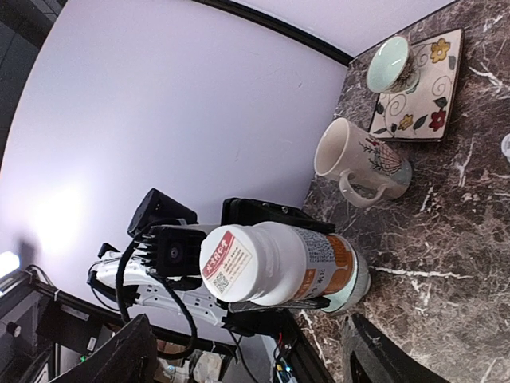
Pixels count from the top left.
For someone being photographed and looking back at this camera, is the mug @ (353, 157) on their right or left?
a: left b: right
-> a
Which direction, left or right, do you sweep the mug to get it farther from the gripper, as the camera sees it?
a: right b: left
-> a
